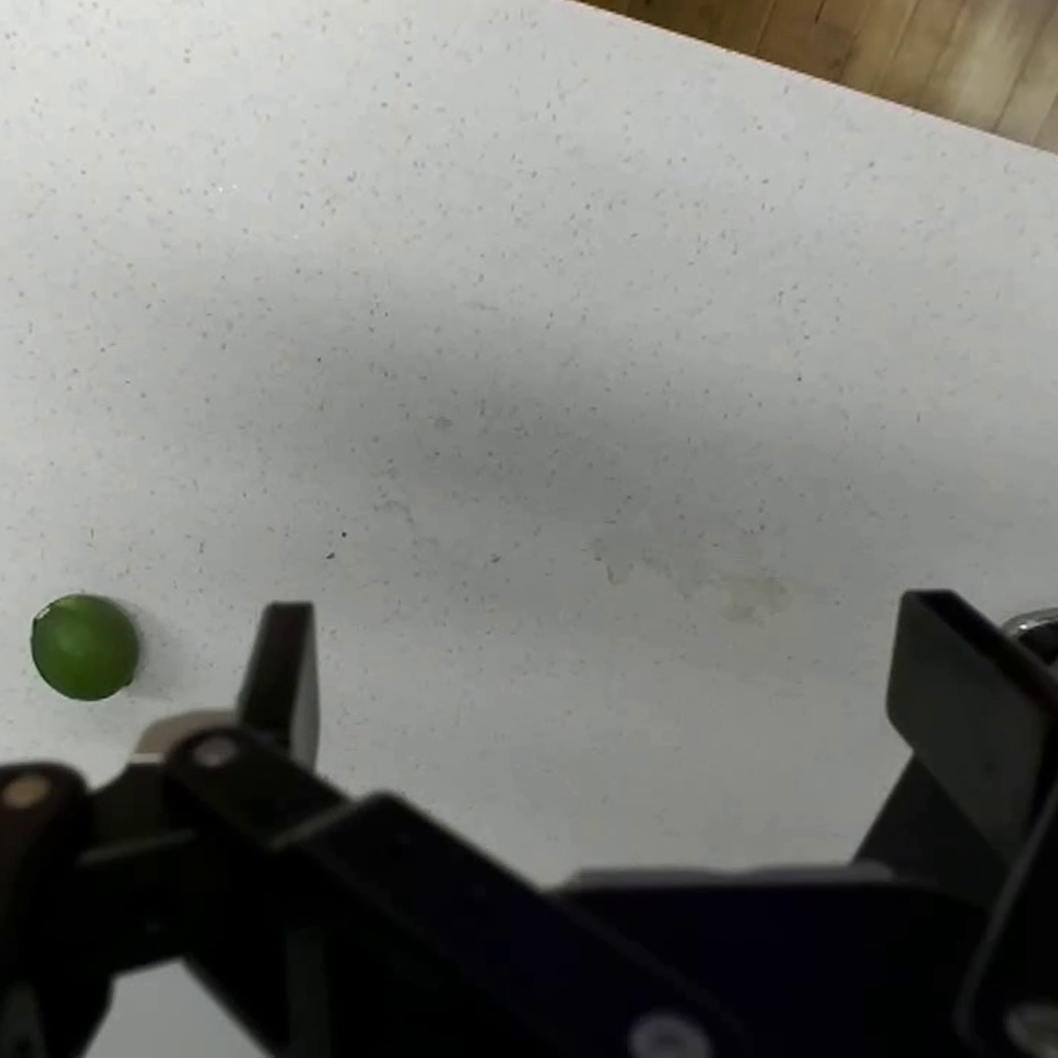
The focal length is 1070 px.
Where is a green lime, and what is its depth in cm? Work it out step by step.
Location: (84, 648)
Edges: (30, 648), (141, 648)
Span in the image = 141 − 30 = 111 px
Physical span ≈ 6.4 cm
Distance = focal length × physical span ÷ span in the image = 1070 × 6.4 ÷ 111 = 61.7 cm
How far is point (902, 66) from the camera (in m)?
1.16
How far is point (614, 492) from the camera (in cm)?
65.6
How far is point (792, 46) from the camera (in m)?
1.13
